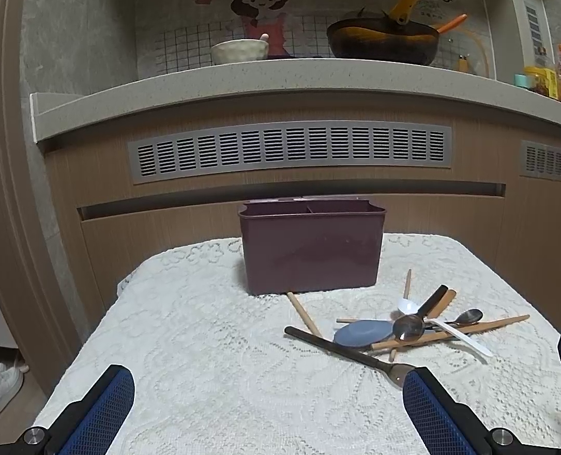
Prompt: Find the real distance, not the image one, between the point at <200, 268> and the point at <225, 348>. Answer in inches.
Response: 8.5 in.

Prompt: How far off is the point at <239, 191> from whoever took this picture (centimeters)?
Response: 56.1 cm.

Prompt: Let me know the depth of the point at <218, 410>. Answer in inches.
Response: 9.0 in.

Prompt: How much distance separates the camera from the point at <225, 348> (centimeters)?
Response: 31.1 cm.

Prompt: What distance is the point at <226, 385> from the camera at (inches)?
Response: 10.3 in.

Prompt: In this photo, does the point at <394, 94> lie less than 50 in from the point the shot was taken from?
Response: Yes.

